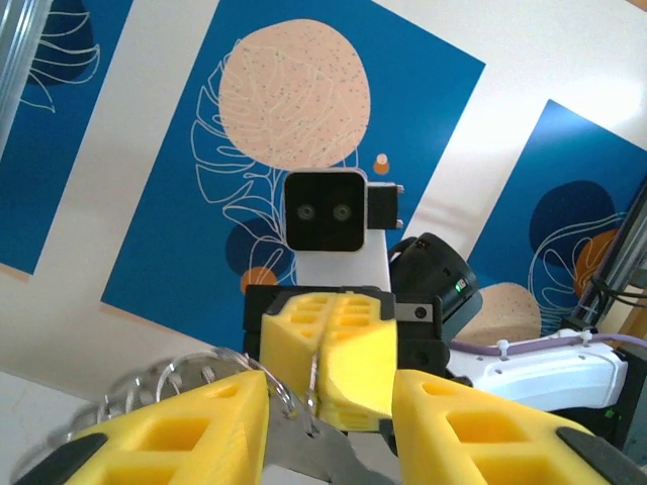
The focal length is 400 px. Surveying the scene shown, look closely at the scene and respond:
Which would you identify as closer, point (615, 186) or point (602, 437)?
point (602, 437)

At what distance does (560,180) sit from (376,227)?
2.026 feet

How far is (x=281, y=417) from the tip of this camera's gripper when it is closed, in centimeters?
5.1

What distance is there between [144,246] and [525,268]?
654mm

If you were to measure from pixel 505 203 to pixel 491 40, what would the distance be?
264mm

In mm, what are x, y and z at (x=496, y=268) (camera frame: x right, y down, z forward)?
(305, 47, 699)

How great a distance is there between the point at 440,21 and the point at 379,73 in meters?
0.124

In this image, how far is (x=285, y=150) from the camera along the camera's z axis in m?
0.635

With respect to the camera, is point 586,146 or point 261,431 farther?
point 586,146

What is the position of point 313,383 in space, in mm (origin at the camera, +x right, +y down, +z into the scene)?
(-3, 42, 119)

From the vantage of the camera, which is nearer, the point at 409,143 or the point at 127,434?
the point at 127,434

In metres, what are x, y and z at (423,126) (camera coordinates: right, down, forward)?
(0.161, -0.187, 0.646)

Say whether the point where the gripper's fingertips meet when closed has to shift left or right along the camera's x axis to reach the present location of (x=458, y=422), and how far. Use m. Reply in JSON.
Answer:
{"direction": "right", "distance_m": 0.023}

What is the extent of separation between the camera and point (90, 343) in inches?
26.08

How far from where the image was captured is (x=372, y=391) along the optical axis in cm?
12.6

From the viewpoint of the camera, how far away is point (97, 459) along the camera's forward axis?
0.059 m

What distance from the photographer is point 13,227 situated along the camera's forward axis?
62.0 cm

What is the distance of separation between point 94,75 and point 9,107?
0.132 metres

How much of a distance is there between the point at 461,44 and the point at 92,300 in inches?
28.66

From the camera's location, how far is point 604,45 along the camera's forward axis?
25.46 inches

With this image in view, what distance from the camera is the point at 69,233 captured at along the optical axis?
62.9 cm

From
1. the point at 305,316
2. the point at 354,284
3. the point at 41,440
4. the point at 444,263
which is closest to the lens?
the point at 305,316

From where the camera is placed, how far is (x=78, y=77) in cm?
59.0

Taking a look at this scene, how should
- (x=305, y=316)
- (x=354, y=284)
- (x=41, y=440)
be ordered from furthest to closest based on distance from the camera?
(x=41, y=440), (x=354, y=284), (x=305, y=316)

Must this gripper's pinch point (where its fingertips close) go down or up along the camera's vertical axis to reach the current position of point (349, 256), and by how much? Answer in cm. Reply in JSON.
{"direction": "up", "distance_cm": 2.7}

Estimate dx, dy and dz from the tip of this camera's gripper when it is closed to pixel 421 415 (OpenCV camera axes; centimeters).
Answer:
(1.6, -0.4, -2.4)

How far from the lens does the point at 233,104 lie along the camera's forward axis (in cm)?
61.6
